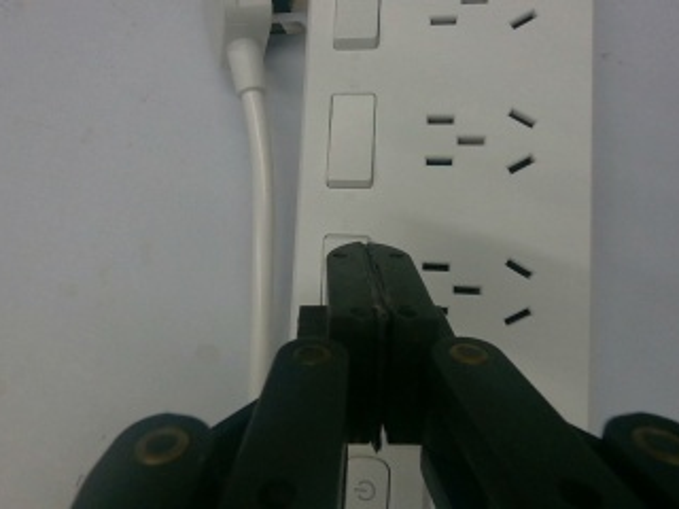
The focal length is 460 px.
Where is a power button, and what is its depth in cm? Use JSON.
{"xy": [366, 469], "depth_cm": 11.4}
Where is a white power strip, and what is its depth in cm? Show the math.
Position in the image: (444, 172)
Opposite edges: (298, 210), (589, 213)
Size in the image = sqrt((589 - 298)**2 + (213 - 210)**2) = 291 px
Real size ~ 8.1 cm
Depth = focal length * real size / size in the image = 460 * 8.1 / 291 = 12.8 cm
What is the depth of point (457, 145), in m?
0.13
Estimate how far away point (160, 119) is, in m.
0.18
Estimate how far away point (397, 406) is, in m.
0.07
